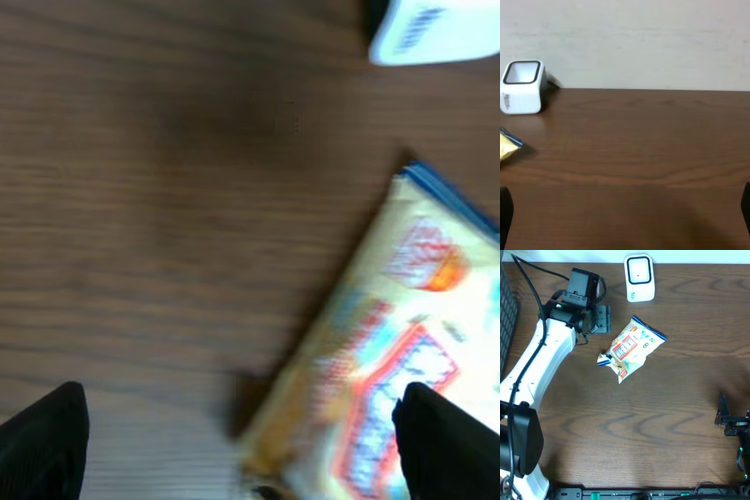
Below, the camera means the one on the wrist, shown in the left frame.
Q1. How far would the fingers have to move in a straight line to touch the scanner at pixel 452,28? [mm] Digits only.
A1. 205

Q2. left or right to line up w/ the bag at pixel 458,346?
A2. right

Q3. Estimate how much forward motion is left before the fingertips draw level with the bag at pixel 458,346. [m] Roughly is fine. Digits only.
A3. 0.10

